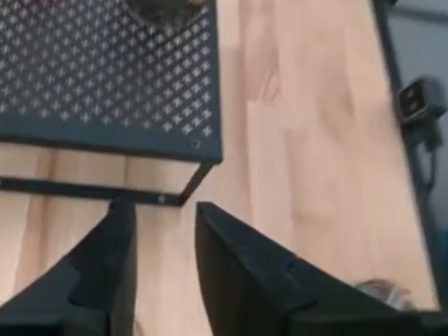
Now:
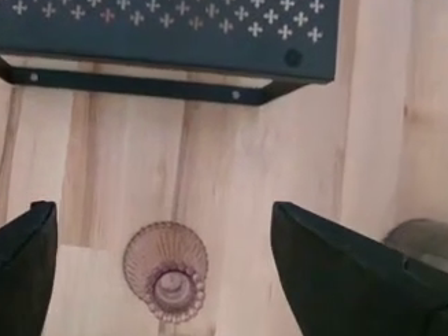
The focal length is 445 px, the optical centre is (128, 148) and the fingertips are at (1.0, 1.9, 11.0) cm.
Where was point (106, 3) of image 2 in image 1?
[64, 108]
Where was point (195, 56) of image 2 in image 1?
[126, 143]
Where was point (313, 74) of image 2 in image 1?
[207, 155]
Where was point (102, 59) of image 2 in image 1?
[60, 145]
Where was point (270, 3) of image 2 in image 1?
[176, 111]
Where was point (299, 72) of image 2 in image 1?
[197, 153]
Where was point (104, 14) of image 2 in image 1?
[62, 115]
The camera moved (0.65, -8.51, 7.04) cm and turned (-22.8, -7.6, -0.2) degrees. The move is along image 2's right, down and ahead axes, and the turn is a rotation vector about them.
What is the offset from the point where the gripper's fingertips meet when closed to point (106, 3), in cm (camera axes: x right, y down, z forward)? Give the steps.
In image 1: (64, 108)
Lens distortion: small
With the camera's turn undone = (64, 108) rotated by (22.8, 7.6, 0.2) degrees = (120, -87)
Parallax in y = -87 − 3 = -90 px
Pixels from centre = -87 − 148 = -235 px
Depth = (focal length × move down − pixels from centre × move ahead) / parallax = (445 × (-8.51) − (-235) × 7.04) / (-90) = (-3786.95 − (-1654.4)) / (-90) = -2132.55 / (-90) = 23.7 cm
Right of the camera = (x − centre x) × depth / focal length = (106 − 128) × 23.7 / 445 = -1.2 cm
Down from the camera = (y − centre y) × depth / focal length = (3 − 148) × 23.7 / 445 = -7.7 cm
Offset = (right, down, depth) − fingertips = (-1.2, -7.7, 23.7) − (1.0, 1.9, 11.0) = (-2.2, -9.6, 12.7) cm
Is that point where the fingertips would close? no
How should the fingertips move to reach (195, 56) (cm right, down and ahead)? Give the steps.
In image 1: (126, 143)
Lens distortion: small
With the camera's turn undone = (126, 143) rotated by (22.8, 7.6, 0.2) degrees = (189, -46)
Parallax in y = -46 − 56 = -102 px
Pixels from centre = -46 − 148 = -194 px
Depth = (focal length × move down − pixels from centre × move ahead) / parallax = (445 × (-8.51) − (-194) × 7.04) / (-102) = (-3786.95 − (-1365.76)) / (-102) = -2421.19 / (-102) = 23.7 cm
Right of the camera = (x − centre x) × depth / focal length = (195 − 128) × 23.7 / 445 = 3.6 cm
Down from the camera = (y − centre y) × depth / focal length = (56 − 148) × 23.7 / 445 = -4.9 cm
Offset = (right, down, depth) − fingertips = (3.6, -4.9, 23.7) − (1.0, 1.9, 11.0) = (2.6, -6.8, 12.7) cm
Is that point where the fingertips would close? no
